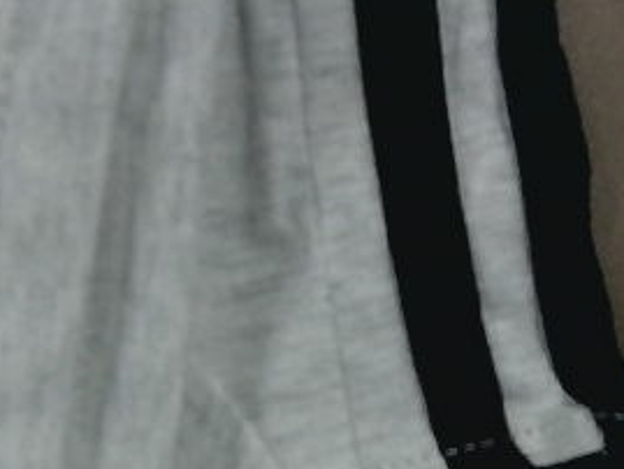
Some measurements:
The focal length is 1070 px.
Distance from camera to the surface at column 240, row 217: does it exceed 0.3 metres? No
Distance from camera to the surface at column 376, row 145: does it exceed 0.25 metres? No
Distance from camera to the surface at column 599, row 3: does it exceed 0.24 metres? No
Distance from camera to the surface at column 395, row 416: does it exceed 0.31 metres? No
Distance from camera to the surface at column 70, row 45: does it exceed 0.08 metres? Yes
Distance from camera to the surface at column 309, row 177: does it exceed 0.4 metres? No
